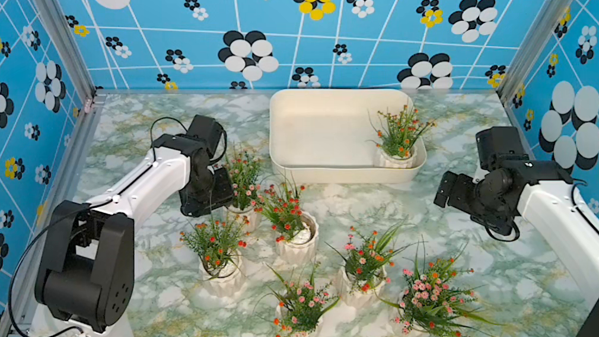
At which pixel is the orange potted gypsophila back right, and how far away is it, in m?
(398, 132), 0.997 m
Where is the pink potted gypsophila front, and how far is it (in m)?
(302, 303), 0.736 m
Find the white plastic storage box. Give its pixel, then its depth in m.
(328, 137), 1.167 m
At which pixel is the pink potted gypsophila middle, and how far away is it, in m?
(363, 276), 0.783 m
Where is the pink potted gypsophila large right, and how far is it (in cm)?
(434, 301), 71.4 cm
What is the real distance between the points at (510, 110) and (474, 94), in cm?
11.9
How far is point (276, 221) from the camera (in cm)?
85.0
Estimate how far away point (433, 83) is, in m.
1.25
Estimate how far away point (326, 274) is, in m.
0.90
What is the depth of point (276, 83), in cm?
125.1
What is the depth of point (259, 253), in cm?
93.4
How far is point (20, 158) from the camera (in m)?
0.96
